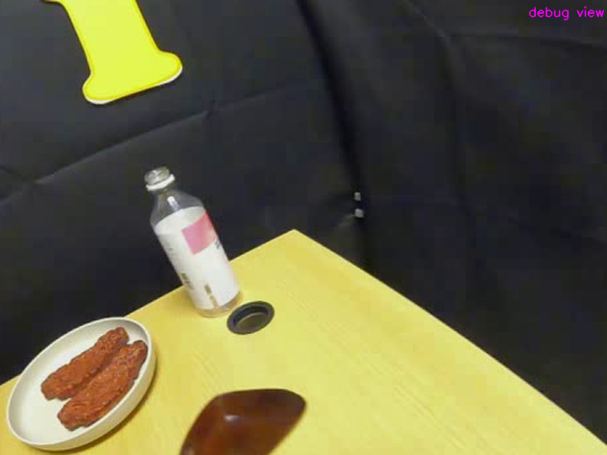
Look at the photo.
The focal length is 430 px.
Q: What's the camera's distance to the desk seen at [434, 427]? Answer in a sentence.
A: The scene depth at the desk seen at [434, 427] is 11.2 inches.
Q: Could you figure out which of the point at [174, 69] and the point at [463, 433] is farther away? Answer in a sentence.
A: Seen from the camera, of the point at [174, 69] and the point at [463, 433] the further one is the point at [174, 69].
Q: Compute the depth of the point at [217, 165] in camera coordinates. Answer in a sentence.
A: The distance from the camera to the point at [217, 165] comes out to 29.3 inches.
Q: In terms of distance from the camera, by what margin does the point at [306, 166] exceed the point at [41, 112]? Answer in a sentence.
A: The camera's distance to the point at [306, 166] is greater than its distance to the point at [41, 112] by 12.6 inches.
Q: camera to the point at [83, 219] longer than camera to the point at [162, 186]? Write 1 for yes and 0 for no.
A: 1
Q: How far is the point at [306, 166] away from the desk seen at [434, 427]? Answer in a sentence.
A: From the point at [306, 166] to the desk seen at [434, 427] it is 26.1 inches.
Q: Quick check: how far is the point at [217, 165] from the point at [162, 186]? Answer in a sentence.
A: The Euclidean distance from the point at [217, 165] to the point at [162, 186] measures 12.0 inches.
